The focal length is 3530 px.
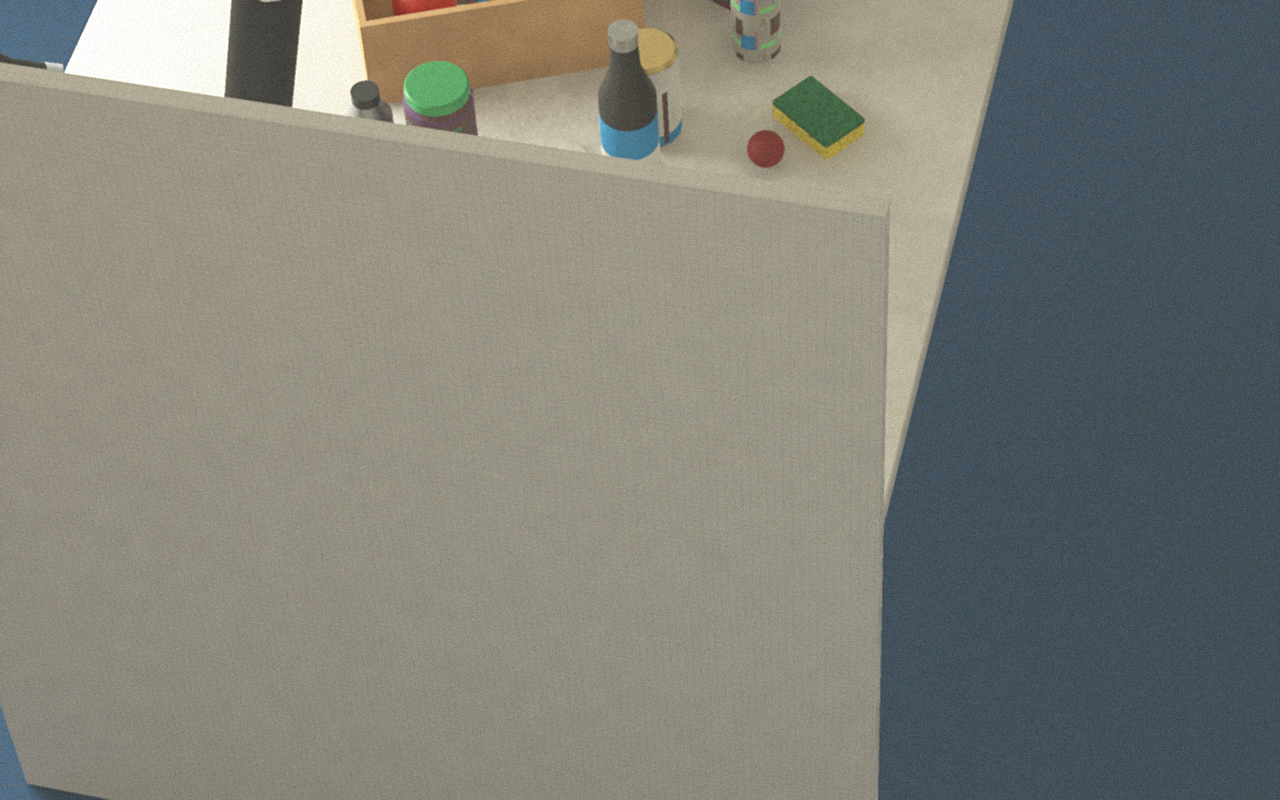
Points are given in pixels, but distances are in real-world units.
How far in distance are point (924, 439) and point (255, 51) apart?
1.323 meters

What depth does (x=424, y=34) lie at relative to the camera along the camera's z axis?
3.711 m

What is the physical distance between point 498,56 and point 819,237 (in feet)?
2.749

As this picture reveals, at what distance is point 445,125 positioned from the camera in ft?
11.782

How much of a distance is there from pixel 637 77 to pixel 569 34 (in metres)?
0.223

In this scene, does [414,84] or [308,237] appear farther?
[414,84]

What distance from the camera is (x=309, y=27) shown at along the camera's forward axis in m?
3.856

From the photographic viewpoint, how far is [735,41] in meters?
3.779

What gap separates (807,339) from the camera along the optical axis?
312.2 centimetres

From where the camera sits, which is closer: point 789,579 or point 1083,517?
point 789,579

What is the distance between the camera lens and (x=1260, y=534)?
426.5 centimetres

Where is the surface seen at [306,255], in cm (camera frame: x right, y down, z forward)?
(-30.2, -13.1, 320.2)

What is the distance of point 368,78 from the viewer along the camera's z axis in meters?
3.746

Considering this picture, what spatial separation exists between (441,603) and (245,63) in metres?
0.609

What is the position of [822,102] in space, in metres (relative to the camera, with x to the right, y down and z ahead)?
(0.192, -0.313, 3.720)

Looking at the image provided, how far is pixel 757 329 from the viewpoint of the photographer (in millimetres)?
3128

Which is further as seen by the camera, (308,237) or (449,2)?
(449,2)
